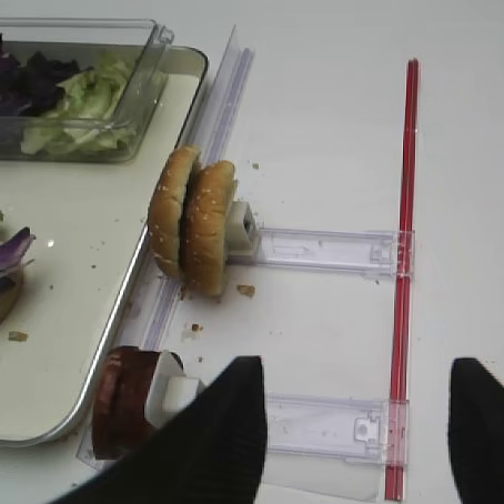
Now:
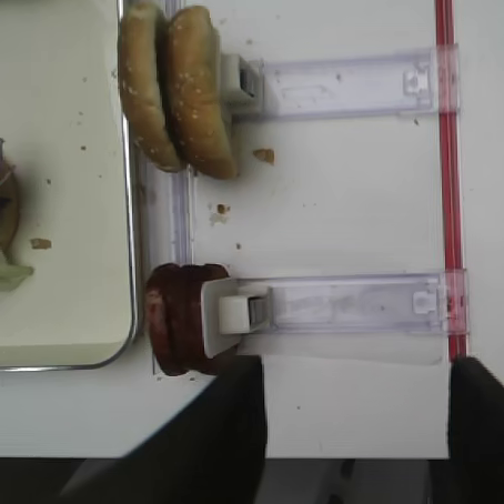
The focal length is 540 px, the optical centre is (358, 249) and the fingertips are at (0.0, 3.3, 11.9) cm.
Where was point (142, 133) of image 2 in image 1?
[159, 222]
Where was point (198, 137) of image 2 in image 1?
[202, 234]
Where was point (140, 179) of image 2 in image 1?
[131, 296]
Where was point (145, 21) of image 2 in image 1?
[190, 152]
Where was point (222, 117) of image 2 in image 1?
[224, 237]
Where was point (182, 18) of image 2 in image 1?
[216, 163]
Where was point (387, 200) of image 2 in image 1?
[344, 337]
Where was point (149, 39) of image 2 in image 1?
[189, 162]
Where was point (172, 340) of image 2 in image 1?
[115, 402]
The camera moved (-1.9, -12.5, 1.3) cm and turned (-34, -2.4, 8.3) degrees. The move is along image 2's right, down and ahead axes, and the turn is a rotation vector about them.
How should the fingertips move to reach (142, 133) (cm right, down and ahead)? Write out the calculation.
Same point in image 1: (159, 222)
Lens distortion: small
Without the rotation = (159, 222) rotated by (34, 2.4, -8.3) degrees = (115, -112)
Parallax in y = -112 − 133 = -245 px
Pixels from centre = -112 − 249 = -361 px
Depth = (focal length × move down − pixels from centre × move ahead) ÷ parallax = (540 × (-12.5) − (-361) × 1.3) ÷ (-245) = (-6750 − (-469.3)) ÷ (-245) = -6280.7 ÷ (-245) = 25.6 cm
Right of the camera ≈ -10.1 cm
Down from the camera ≈ -5.4 cm
From the fingertips = (right, down, depth) − fingertips = (-10.1, -5.4, 25.6) − (0.0, 3.3, 11.9) = (-10.1, -8.7, 13.7) cm
If I closed now, would that point be between the fingertips? no
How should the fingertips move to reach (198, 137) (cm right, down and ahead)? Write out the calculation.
Same point in image 1: (202, 234)
Lens distortion: small
Without the rotation = (202, 234) rotated by (34, 2.4, -8.3) degrees = (169, -104)
Parallax in y = -104 − 137 = -241 px
Pixels from centre = -104 − 249 = -353 px
Depth = (focal length × move down − pixels from centre × move ahead) ÷ parallax = (540 × (-12.5) − (-353) × 1.3) ÷ (-241) = (-6750 − (-458.9)) ÷ (-241) = -6291.1 ÷ (-241) = 26.1 cm
Right of the camera = (x − centre x) × depth ÷ focal length = (198 − 358) × 26.1 ÷ 540 = -7.7 cm
Down from the camera = (y − centre y) × depth ÷ focal length = (137 − 249) × 26.1 ÷ 540 = -5.4 cm
From the fingertips = (right, down, depth) − fingertips = (-7.7, -5.4, 26.1) − (0.0, 3.3, 11.9) = (-7.7, -8.7, 14.2) cm
If I closed now, would that point be between the fingertips? no
